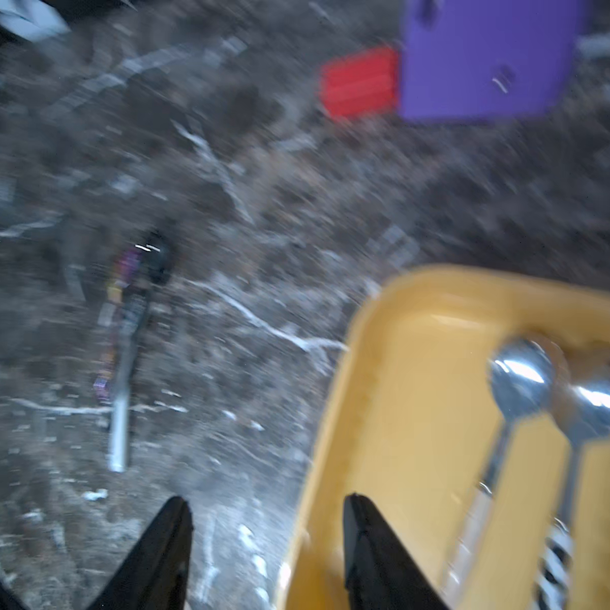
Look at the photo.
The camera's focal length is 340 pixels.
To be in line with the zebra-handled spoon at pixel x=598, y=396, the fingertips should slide 189 mm to the right.
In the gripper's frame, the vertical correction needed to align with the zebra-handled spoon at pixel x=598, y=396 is 38 mm down.
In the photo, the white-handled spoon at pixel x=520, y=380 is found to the right of the gripper.
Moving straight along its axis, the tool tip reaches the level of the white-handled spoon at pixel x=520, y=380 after 109 mm.
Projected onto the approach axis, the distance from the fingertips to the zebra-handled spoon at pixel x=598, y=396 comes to 93 mm.
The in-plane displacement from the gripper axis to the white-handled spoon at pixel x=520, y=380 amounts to 156 mm to the right and 40 mm down.
